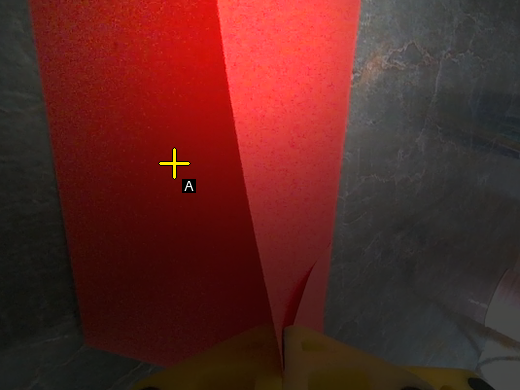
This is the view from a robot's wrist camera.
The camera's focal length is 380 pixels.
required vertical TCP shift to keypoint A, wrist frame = 4.4 centimetres up.
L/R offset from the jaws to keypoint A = 2.5 centimetres left.
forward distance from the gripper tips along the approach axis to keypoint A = 0.8 centimetres.
